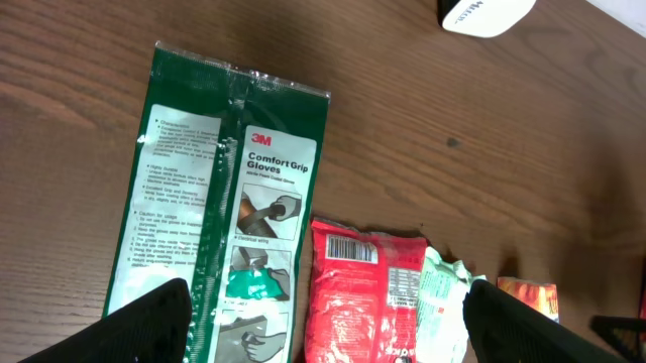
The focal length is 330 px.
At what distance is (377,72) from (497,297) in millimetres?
281

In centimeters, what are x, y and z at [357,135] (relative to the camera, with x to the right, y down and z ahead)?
(3.1, -4.4, 31.0)

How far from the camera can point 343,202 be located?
299 mm

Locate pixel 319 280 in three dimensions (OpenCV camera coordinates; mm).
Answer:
(-5, 79, 262)

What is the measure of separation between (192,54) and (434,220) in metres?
0.268

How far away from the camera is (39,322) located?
0.213 metres

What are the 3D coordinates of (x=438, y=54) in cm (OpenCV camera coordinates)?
(12.3, -13.9, 35.6)

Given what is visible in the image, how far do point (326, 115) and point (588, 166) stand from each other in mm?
381

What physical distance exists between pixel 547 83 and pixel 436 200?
24.0 cm

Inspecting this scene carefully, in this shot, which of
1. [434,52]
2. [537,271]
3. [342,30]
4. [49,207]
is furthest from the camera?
[537,271]

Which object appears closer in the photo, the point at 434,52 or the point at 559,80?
the point at 434,52

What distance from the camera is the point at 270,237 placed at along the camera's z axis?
0.257m

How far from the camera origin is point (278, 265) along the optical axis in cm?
25.8

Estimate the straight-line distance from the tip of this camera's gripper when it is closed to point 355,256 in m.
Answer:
0.176

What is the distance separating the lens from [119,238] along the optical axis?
0.227 metres

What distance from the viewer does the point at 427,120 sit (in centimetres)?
34.2

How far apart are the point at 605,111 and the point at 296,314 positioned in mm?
507

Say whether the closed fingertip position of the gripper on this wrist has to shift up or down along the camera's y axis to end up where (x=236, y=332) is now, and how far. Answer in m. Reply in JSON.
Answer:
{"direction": "down", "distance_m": 0.078}

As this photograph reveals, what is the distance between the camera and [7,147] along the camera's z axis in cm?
21.4

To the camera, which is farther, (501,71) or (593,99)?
(593,99)

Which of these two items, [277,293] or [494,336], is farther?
[277,293]

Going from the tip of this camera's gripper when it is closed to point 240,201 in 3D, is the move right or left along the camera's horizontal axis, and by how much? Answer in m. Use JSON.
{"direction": "left", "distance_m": 0.064}

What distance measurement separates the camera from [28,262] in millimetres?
213

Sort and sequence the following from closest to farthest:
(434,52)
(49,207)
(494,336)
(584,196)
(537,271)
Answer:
(494,336)
(49,207)
(434,52)
(537,271)
(584,196)

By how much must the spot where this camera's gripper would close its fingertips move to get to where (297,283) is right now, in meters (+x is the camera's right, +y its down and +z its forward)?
(-0.022, 0.051, 0.178)

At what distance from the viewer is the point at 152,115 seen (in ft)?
0.783

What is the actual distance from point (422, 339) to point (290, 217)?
0.525 feet
